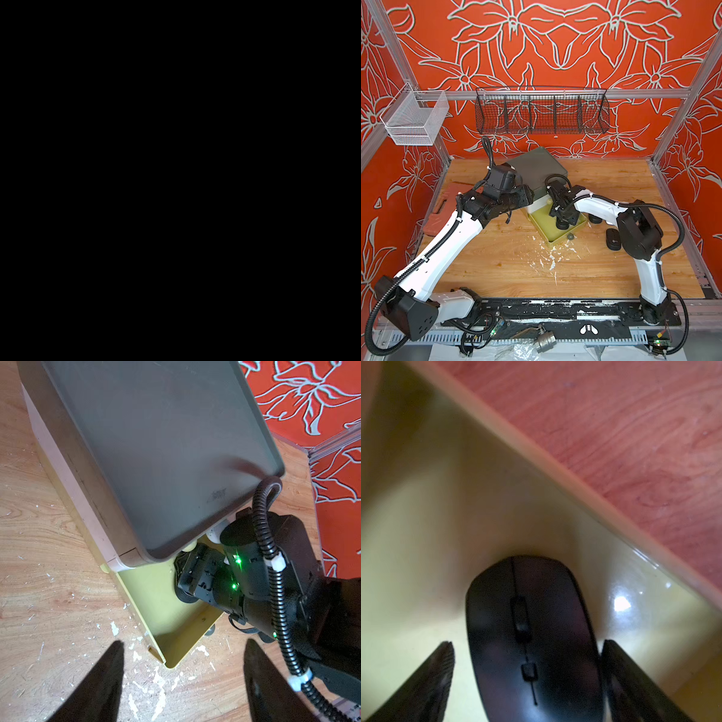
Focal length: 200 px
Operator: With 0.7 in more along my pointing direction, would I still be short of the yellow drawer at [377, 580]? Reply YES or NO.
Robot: YES
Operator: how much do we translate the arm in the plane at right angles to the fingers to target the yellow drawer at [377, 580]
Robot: left 3.5 in, up 0.6 in
